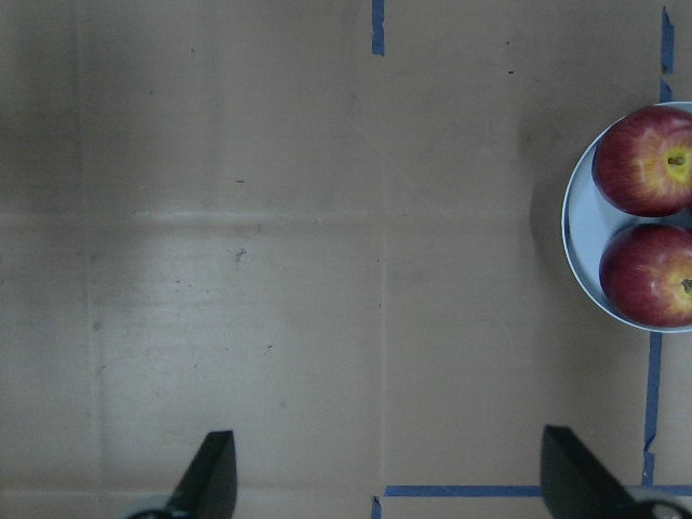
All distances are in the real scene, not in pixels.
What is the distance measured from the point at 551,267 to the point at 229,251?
27.0cm

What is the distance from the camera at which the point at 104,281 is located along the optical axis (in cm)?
42.1

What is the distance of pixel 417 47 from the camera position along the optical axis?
40.4 cm

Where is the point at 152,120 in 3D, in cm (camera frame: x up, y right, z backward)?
(11.1, -16.4, -41.0)

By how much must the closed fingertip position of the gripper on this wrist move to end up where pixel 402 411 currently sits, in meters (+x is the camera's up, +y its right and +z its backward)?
(-0.073, 0.032, -0.269)

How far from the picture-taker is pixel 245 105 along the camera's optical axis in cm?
40.9

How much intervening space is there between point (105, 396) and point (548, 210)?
16.06 inches

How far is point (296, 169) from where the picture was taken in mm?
413

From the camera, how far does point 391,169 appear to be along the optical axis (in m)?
0.41

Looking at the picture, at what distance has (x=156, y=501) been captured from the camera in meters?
0.44

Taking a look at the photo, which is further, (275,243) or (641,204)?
(275,243)

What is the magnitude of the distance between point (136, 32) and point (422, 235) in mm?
285

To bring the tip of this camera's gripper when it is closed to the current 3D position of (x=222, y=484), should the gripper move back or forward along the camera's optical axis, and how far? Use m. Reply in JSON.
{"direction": "back", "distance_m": 0.029}

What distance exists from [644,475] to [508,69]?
14.38 inches

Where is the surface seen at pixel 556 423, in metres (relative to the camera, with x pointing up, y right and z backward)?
(-0.144, 0.175, -0.428)

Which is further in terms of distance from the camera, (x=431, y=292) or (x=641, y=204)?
(x=431, y=292)

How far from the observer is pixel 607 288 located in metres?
0.39

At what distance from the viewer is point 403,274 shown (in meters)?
0.42

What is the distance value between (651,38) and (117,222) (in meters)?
0.46

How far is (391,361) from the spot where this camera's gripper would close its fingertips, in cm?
26.8

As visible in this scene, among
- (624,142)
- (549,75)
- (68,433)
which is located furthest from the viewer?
(68,433)

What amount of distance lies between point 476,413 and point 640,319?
151 mm

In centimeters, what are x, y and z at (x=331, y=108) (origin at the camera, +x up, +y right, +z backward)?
(12.1, -1.7, -40.9)

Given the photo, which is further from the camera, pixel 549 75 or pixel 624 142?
pixel 549 75

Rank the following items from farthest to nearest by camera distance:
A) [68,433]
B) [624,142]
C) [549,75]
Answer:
[68,433] → [549,75] → [624,142]

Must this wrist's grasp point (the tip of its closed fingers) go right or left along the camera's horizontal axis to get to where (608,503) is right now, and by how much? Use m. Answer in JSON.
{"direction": "right", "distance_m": 0.046}

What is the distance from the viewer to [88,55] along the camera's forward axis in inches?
15.98
